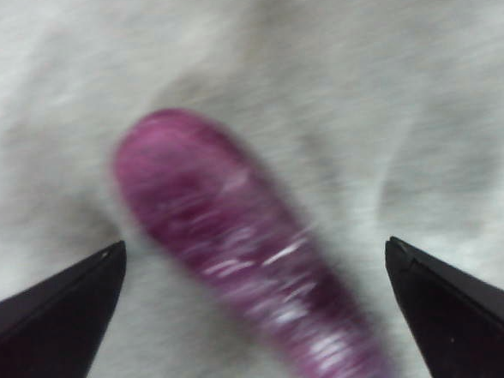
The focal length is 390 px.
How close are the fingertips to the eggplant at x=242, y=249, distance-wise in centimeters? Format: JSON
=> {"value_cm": 2.5}
